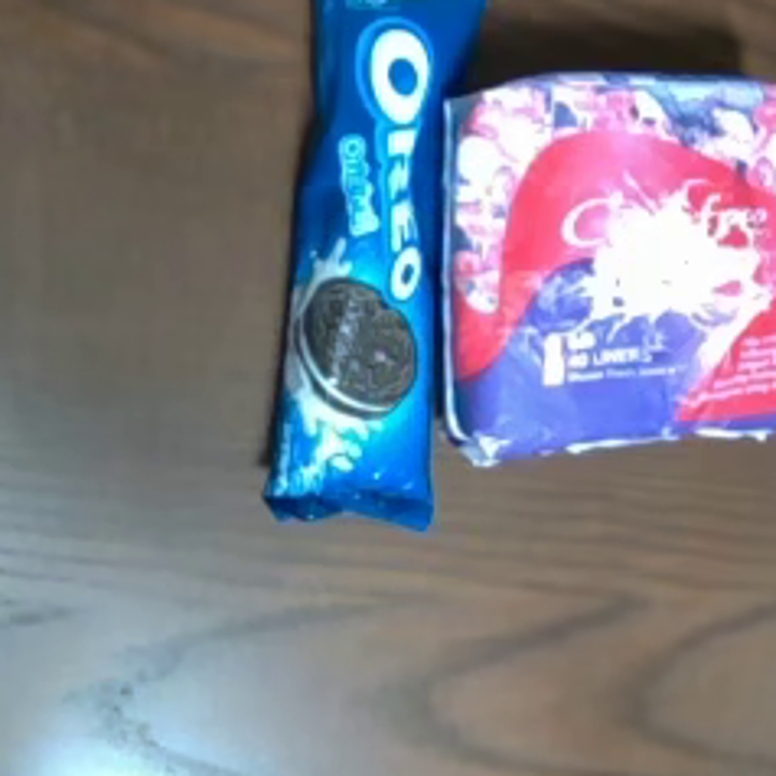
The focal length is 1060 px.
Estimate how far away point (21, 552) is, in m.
0.343
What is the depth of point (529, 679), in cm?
41.1
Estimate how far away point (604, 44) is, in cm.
39.4
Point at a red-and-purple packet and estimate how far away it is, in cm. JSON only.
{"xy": [624, 177], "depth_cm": 33.7}
